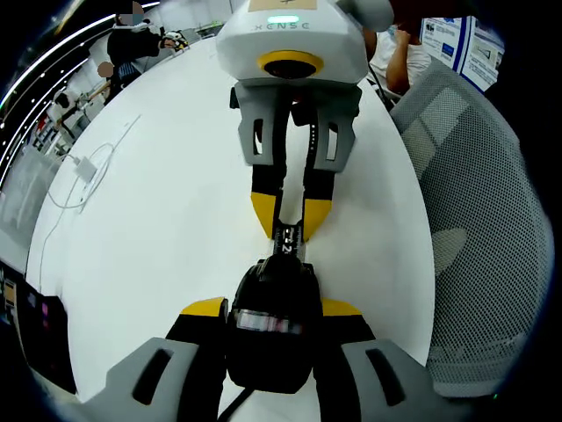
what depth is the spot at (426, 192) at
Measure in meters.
Roughly 0.199 m.
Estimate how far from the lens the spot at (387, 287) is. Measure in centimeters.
The spot at (387, 287) sits about 15.3 cm away.
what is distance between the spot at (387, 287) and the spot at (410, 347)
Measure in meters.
Just about 0.082 m.
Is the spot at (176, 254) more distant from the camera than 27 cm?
no
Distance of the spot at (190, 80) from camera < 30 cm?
no
